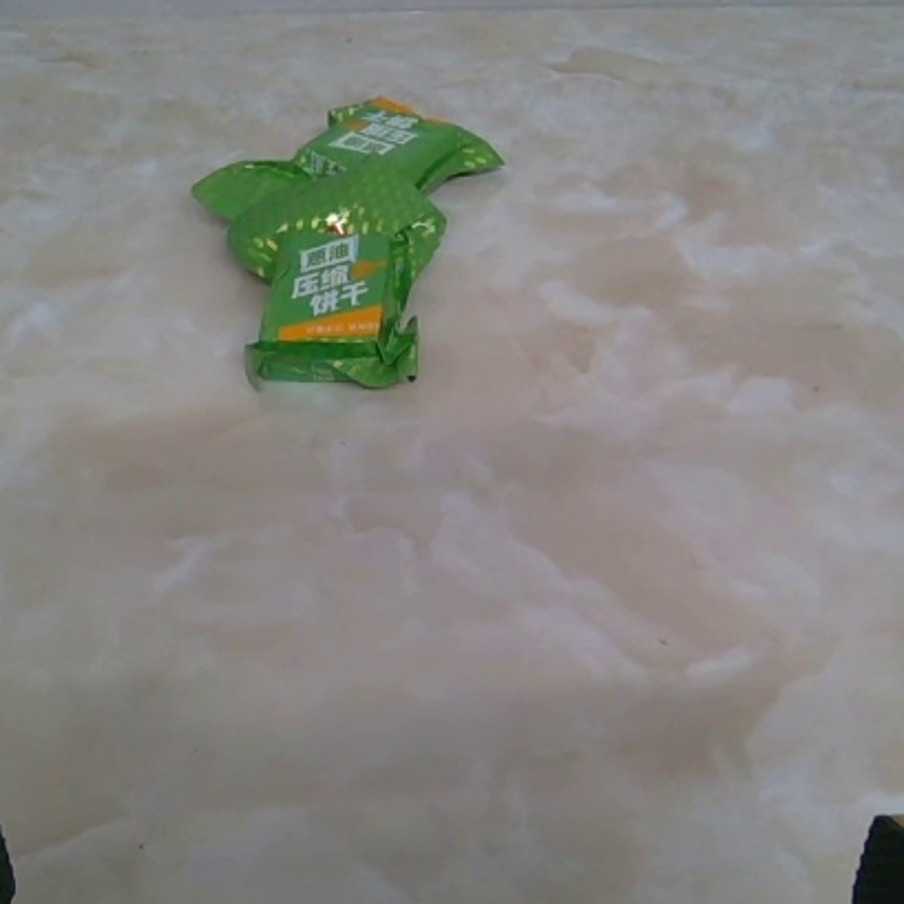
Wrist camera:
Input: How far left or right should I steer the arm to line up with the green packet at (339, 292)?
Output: From here, 1.0 in left.
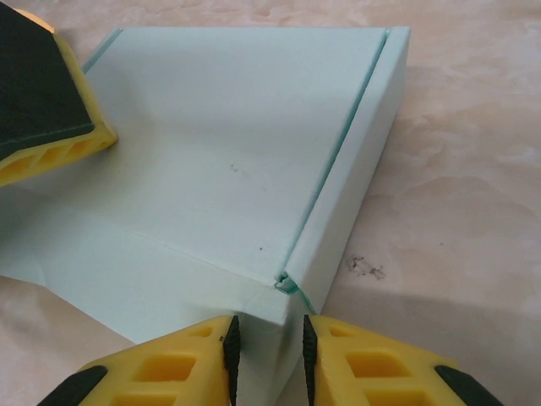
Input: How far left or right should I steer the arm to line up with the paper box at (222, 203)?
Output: From here, 0.6 in left.
